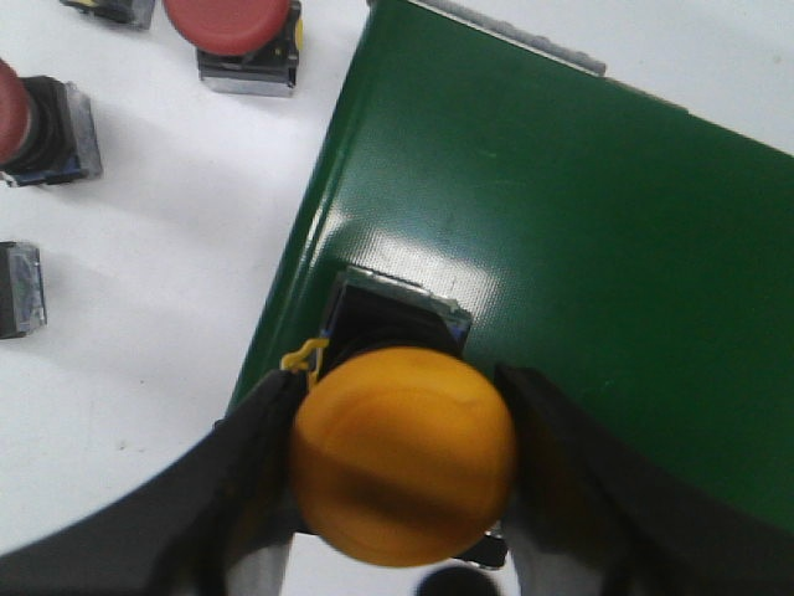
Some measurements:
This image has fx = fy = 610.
2.1cm wide hole, the yellow button at (403, 441) pass or not
Yes or no? -> No
What distance separates the red button at (225, 27) from the camera, in cm? Leave out the unit. -> 18.3
Distance, the yellow button at (403, 441) to the red button at (225, 27), in cm? Leave out the unit. -> 14.1
